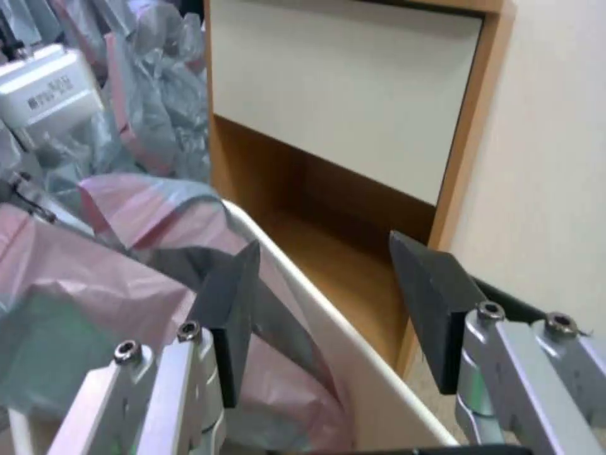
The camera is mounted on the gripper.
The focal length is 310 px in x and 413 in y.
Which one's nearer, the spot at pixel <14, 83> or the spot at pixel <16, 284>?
That would be the spot at pixel <16, 284>.
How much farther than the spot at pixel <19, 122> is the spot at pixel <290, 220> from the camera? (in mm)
The spot at pixel <290, 220> sits 583mm further back.
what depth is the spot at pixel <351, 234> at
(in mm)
719mm from the camera.
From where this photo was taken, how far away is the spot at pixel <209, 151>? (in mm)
Around 536mm.
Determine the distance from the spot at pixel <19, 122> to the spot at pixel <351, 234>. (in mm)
About 628mm, straight-line.
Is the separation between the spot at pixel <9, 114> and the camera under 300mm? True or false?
true
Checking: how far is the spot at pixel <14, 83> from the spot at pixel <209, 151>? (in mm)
My estimate is 403mm.
